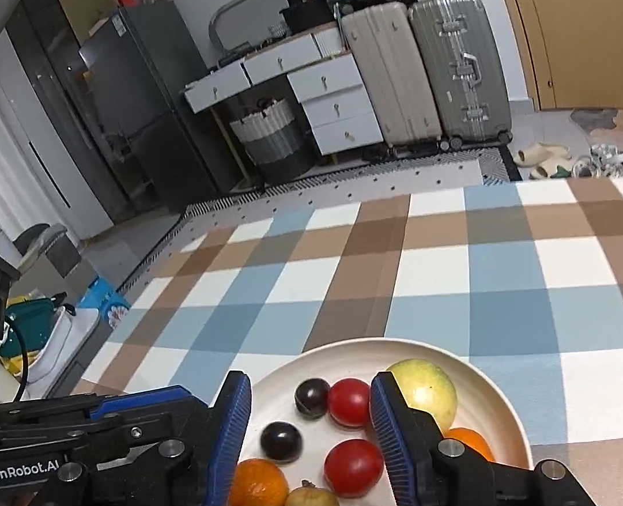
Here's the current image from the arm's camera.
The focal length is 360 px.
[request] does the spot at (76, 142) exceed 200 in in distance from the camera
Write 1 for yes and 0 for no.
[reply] 0
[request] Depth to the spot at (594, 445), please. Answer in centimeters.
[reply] Estimated at 12.7 cm.
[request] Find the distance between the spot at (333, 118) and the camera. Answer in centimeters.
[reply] Roughly 169.0 cm.
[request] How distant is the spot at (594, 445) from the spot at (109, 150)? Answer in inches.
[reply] Somewhere around 114.5 in.
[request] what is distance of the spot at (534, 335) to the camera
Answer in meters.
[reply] That's 0.205 m.
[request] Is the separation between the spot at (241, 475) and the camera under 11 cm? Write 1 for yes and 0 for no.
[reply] 0
